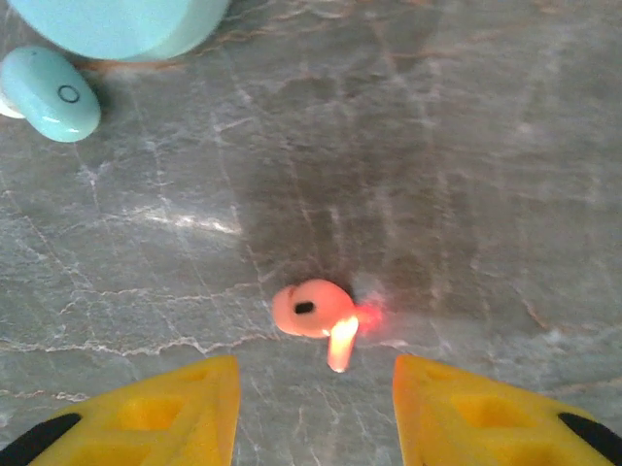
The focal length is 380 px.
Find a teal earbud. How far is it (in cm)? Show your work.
Position in the image: (49, 92)
Edge pixels: (29, 121), (70, 65)
Apparent span = √((70 - 29)² + (121 - 65)²) = 69 px
Physical span ≈ 1.6 cm
Distance = focal length · physical span / apparent span = 380 · 1.6 / 69 = 8.8 cm
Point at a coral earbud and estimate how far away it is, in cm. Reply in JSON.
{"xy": [311, 309], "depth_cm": 10.2}
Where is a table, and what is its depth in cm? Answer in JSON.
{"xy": [486, 146], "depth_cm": 8.8}
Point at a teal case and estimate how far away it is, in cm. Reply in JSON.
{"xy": [117, 19], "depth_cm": 6.4}
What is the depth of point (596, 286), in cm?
9.8
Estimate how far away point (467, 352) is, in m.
0.11
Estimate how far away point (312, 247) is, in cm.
10.4
